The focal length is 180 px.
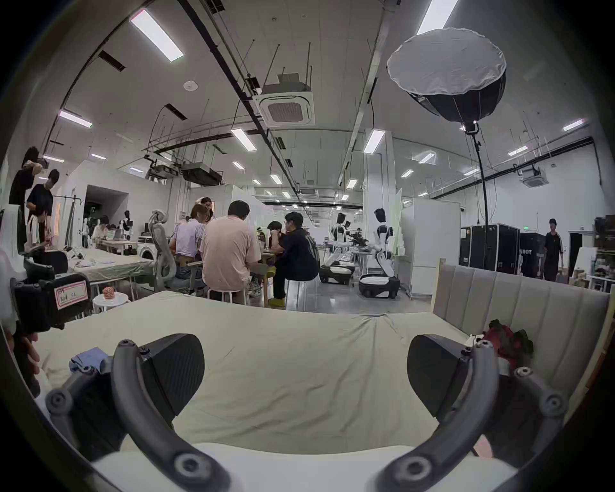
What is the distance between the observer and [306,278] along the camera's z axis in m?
2.098

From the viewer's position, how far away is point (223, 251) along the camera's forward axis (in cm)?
141.4

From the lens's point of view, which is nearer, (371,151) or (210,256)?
(210,256)

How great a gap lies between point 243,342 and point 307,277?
144.8 cm

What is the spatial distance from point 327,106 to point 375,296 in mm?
5392

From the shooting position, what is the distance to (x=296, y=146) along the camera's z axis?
6949 mm

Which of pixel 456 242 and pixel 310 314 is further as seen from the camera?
pixel 456 242

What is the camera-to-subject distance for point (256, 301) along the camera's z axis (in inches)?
102.24

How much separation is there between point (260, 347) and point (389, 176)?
6.376 m

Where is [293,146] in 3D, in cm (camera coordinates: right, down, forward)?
(-57.9, -423.7, 697.1)

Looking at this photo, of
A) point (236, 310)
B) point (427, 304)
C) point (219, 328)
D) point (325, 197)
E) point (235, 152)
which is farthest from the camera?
point (325, 197)

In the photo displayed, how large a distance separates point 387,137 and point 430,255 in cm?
491.8

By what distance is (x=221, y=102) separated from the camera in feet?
13.191

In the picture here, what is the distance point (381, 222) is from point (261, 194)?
680.6 cm

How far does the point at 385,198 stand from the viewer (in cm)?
566.2

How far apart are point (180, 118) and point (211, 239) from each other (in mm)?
6416

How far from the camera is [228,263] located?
4.674 feet

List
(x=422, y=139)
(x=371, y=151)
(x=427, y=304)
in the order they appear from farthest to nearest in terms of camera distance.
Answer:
1. (x=422, y=139)
2. (x=371, y=151)
3. (x=427, y=304)

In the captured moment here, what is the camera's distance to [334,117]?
5014 millimetres

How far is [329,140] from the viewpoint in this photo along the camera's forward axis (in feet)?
20.822

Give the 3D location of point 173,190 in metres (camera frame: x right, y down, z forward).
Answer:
(-5.507, -2.301, 5.970)

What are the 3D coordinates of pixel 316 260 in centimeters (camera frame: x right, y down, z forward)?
(10.2, 16.9, 211.2)

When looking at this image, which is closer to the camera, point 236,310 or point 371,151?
point 236,310
